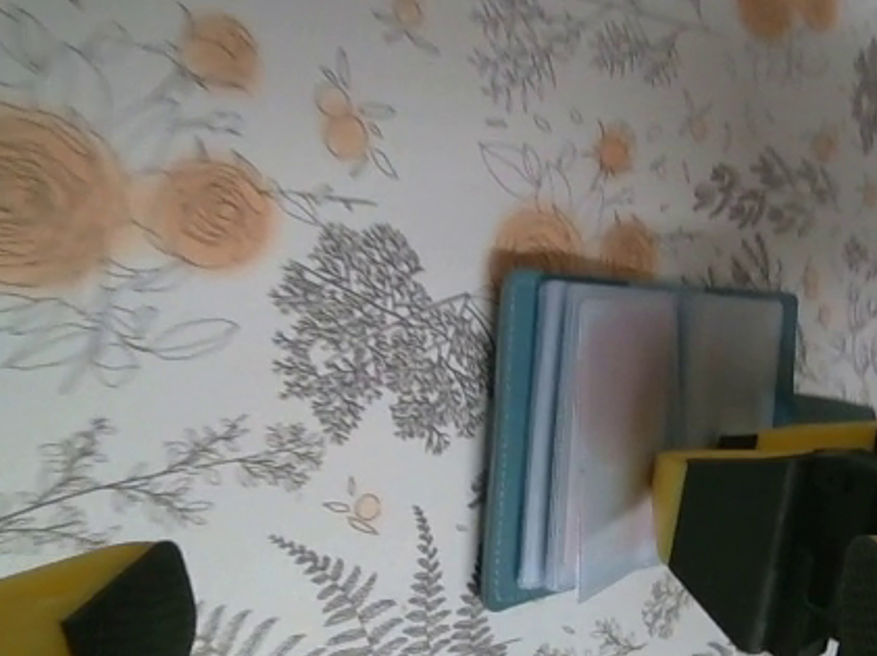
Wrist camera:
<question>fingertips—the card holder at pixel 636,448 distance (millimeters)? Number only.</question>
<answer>190</answer>
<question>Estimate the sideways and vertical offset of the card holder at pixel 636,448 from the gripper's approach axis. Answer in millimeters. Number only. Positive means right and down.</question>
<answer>[44, 100]</answer>
